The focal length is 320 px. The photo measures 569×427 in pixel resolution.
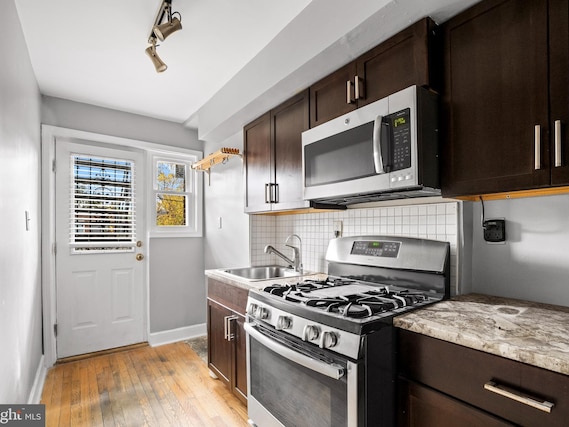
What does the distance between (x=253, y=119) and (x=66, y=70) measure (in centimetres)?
150

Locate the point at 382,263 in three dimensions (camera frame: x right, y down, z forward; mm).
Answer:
(559, 285, 1822)

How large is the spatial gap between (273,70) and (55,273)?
8.97ft

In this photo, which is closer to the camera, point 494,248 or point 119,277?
point 494,248

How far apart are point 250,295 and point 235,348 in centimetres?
56

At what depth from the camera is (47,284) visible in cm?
302

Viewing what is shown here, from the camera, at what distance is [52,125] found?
122 inches

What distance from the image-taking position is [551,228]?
52.7 inches

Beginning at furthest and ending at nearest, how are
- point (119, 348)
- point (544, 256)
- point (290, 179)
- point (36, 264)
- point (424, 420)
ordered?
point (119, 348)
point (36, 264)
point (290, 179)
point (544, 256)
point (424, 420)

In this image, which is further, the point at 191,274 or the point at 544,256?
the point at 191,274

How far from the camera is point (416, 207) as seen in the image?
1.76m

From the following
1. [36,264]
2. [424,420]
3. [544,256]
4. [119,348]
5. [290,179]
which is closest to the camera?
[424,420]

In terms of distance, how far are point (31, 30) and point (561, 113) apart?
2831mm

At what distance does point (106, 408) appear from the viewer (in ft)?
7.52

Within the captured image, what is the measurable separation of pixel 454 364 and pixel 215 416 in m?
1.71

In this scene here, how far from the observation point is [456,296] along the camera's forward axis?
155 cm

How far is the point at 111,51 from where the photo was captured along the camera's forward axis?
2.31m

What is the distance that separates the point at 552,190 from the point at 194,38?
2.15 metres

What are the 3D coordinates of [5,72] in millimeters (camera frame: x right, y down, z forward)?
(-1355, -686, 1628)

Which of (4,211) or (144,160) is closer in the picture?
(4,211)

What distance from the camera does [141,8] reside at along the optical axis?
6.09 feet

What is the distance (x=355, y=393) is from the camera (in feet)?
3.89

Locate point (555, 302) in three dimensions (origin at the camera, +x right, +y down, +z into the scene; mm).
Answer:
(1143, 375, 1324)
